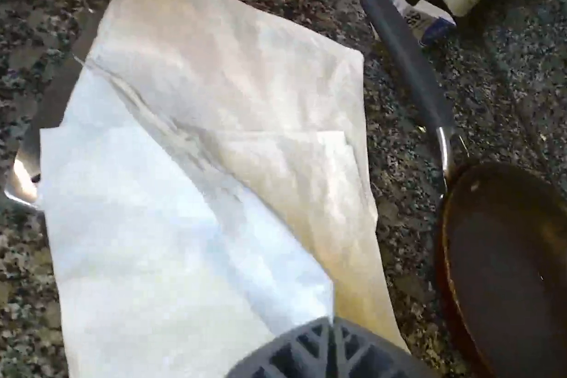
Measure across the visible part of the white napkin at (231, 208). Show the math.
True size: about 17.2 cm
Edges: (48, 235), (369, 188)
Size in pixels = sqrt((369 - 48)^2 + (235 - 188)^2) = 324 px
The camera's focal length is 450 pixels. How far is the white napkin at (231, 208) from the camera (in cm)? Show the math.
Depth = focal length * true size / size in pixels = 450 * 17.2 / 324 = 23.9 cm
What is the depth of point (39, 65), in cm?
24.8
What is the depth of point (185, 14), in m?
0.26
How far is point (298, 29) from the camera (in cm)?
30.7
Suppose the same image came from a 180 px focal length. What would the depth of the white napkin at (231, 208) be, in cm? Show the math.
Depth = focal length * true size / size in pixels = 180 * 17.2 / 324 = 9.6 cm
